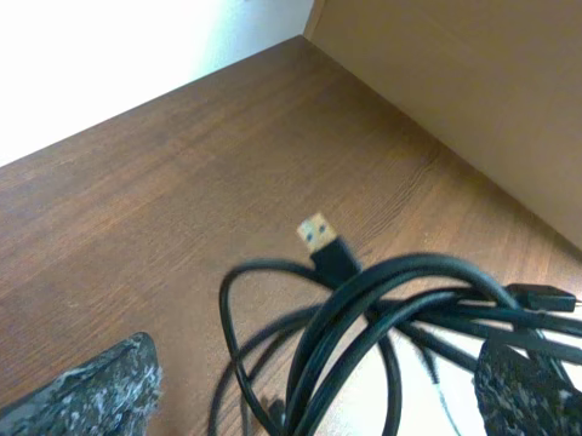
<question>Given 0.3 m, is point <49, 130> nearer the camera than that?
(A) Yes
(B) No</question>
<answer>(B)</answer>
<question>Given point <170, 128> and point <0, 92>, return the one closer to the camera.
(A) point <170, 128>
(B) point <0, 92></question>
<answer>(B)</answer>
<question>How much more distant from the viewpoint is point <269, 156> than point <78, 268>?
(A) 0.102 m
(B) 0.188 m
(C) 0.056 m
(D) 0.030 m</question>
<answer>(B)</answer>
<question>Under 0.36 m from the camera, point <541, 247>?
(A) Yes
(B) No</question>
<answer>(B)</answer>
